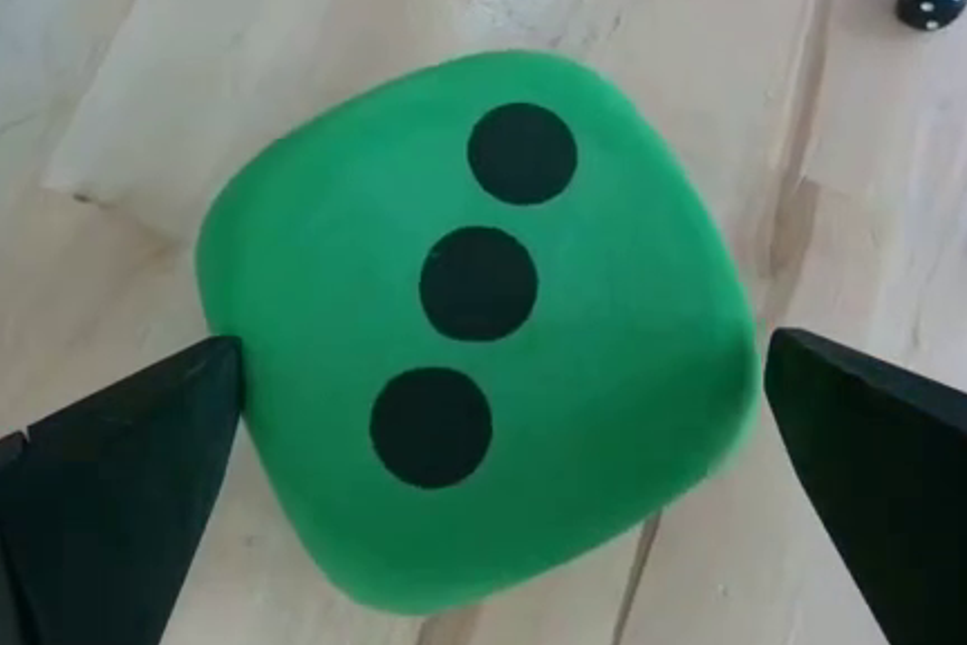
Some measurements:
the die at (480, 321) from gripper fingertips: 1.1 centimetres.
